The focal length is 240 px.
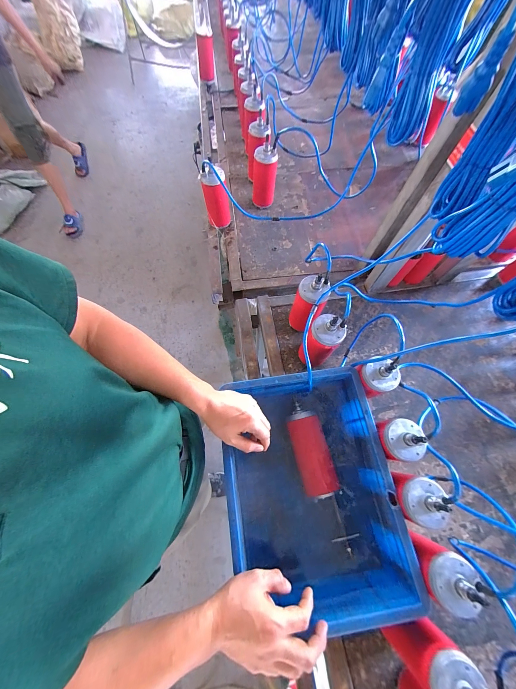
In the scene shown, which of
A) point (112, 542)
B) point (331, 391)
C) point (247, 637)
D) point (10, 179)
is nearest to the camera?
point (112, 542)

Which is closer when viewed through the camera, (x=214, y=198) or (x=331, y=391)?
(x=331, y=391)

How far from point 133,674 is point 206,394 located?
13.22 inches

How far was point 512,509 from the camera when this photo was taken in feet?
1.78

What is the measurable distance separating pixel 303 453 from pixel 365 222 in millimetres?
810

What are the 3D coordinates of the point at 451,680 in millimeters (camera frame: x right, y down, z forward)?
(259, 451, 319)

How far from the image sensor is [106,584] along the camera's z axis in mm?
224

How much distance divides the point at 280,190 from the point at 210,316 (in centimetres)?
85.8

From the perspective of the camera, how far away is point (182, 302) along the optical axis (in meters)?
1.64

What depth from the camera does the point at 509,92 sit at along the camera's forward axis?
284 millimetres

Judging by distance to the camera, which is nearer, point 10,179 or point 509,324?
point 509,324

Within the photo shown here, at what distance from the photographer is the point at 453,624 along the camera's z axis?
0.46m

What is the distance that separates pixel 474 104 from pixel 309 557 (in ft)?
2.40

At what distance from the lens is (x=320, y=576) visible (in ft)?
1.50

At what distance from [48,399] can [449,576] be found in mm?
579

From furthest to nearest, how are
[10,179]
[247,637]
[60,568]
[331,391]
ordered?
[10,179]
[331,391]
[247,637]
[60,568]

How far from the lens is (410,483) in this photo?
0.42 meters

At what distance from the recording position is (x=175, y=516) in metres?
0.36

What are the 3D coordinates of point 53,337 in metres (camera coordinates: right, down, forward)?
(-0.195, -0.007, 0.225)

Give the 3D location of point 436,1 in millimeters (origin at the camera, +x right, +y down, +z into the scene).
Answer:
(281, -539, 380)

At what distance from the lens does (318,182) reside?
3.117 feet

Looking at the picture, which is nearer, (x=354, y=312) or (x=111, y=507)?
(x=111, y=507)

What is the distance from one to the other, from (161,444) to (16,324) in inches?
8.10
